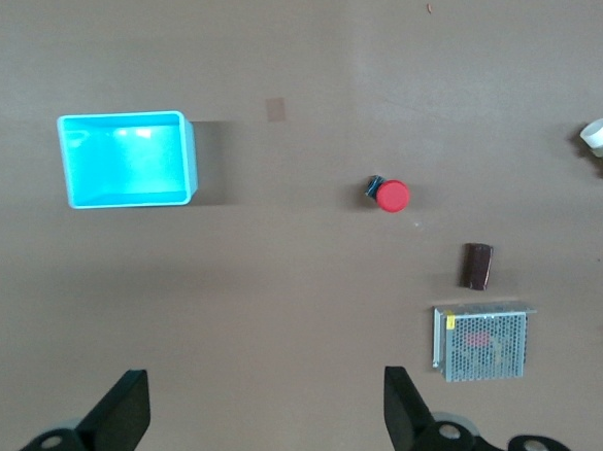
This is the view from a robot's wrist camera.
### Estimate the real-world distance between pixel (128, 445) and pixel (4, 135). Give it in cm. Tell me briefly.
Going straight from pixel (128, 445) to pixel (4, 135) covers 54.9 centimetres.

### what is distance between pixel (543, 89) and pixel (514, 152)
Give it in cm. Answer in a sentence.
A string stretched from pixel (543, 89) to pixel (514, 152) would measure 8.8 centimetres.

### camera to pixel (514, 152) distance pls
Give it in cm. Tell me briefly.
The photo places pixel (514, 152) at a depth of 54.1 centimetres.

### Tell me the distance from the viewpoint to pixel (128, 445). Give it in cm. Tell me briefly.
Looking through the camera, pixel (128, 445) is about 13.0 centimetres away.

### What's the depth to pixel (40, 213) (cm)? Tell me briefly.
The photo places pixel (40, 213) at a depth of 54.0 centimetres.

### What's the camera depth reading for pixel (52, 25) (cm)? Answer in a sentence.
The distance between the camera and pixel (52, 25) comes out to 49.5 centimetres.

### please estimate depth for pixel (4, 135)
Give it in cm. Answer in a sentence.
As far as I can tell, pixel (4, 135) is 51.9 centimetres from the camera.

